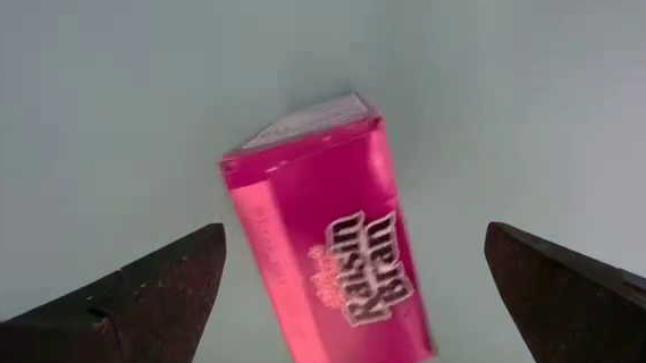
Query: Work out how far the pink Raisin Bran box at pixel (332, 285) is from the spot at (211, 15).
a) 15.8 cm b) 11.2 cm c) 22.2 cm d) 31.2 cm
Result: a
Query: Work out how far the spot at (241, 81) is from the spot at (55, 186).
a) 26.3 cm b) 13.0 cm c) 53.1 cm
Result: b
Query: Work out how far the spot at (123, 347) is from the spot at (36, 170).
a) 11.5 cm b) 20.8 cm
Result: b
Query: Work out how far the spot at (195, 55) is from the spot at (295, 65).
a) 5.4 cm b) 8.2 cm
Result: a
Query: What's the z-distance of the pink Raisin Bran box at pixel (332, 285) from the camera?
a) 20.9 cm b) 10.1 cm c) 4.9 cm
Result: b
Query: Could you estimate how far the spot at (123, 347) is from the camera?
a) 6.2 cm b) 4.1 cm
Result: a
